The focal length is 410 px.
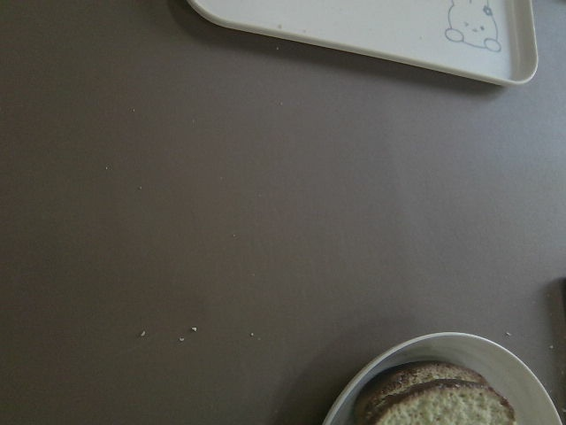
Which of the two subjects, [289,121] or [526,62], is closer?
[289,121]

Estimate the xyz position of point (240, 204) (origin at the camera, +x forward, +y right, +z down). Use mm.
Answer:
(261, -27, -7)

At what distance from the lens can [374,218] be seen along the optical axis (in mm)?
290

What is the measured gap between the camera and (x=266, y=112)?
0.277 meters

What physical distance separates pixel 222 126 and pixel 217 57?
0.157ft

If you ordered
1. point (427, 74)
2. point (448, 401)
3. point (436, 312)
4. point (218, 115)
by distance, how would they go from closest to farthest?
point (448, 401)
point (218, 115)
point (436, 312)
point (427, 74)

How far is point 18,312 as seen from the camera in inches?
8.36

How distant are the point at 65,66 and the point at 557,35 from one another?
0.424 meters

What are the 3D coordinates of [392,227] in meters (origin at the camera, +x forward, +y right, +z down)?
(0.294, 0.078, 0.009)

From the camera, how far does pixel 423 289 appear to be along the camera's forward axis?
294 millimetres

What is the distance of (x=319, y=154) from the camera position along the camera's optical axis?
28.4cm

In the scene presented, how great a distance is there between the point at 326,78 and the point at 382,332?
182mm

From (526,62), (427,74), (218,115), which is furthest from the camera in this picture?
(526,62)

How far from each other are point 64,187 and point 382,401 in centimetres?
21.4

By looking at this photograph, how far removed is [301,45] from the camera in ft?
0.966

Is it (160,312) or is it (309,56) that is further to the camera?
(309,56)

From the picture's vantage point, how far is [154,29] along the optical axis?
26.1 centimetres

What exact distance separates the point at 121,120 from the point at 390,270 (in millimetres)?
200

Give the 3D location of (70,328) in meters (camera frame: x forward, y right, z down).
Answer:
(0.219, -0.114, 0.060)

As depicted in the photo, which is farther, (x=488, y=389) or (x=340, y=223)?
(x=340, y=223)

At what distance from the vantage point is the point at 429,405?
0.226 m

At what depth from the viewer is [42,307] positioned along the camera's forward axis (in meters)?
0.216

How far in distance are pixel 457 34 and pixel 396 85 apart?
0.084 meters
